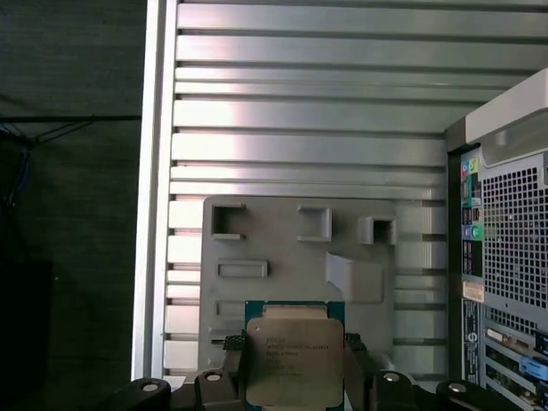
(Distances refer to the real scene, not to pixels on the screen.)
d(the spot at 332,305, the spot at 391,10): 0.399m
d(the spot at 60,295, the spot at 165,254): 1.055m
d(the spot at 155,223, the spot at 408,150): 0.309m
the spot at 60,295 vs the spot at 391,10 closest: the spot at 391,10
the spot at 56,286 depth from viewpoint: 1.218m
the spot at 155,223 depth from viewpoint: 0.413m
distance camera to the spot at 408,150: 0.414m
